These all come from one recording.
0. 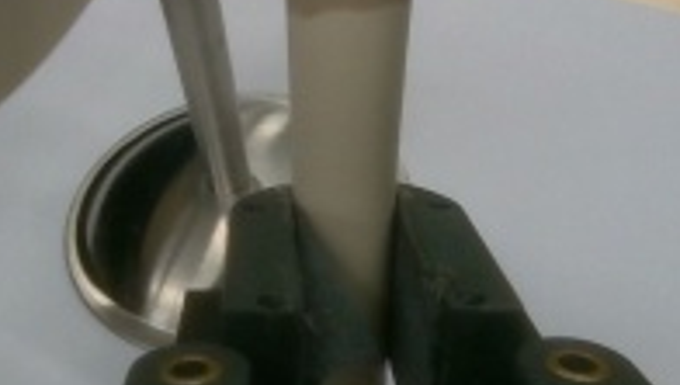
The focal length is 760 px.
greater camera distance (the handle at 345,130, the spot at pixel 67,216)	the spot at pixel 67,216
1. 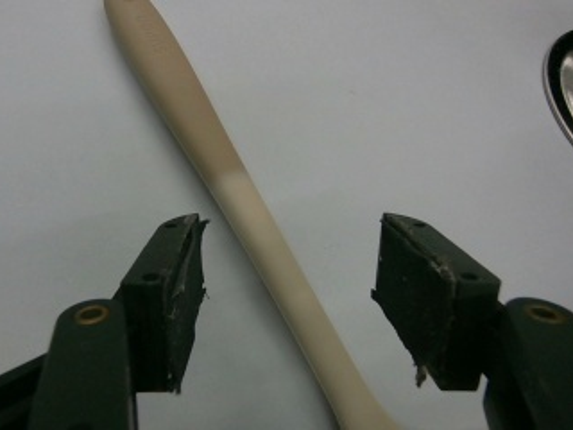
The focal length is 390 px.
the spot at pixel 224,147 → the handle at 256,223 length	1.3 in
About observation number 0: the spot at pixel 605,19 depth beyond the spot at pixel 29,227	3.4 in
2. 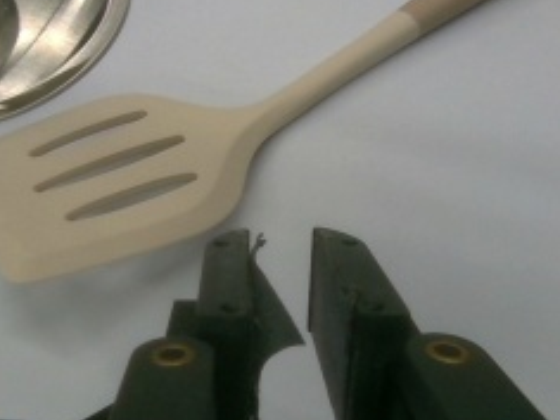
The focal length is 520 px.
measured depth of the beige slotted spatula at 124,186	7.2 in
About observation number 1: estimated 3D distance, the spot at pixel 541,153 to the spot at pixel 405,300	6.2 in
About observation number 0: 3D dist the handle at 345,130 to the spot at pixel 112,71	12.7 in
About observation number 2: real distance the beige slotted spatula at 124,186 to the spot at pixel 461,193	5.1 in
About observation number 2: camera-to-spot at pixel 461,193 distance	8.2 in
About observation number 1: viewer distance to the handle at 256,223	5.6 in
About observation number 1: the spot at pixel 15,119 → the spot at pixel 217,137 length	3.1 in
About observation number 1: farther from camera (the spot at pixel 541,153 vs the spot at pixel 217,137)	the spot at pixel 541,153
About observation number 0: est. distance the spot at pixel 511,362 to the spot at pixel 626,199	10.5 in
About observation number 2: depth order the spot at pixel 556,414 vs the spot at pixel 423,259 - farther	the spot at pixel 423,259
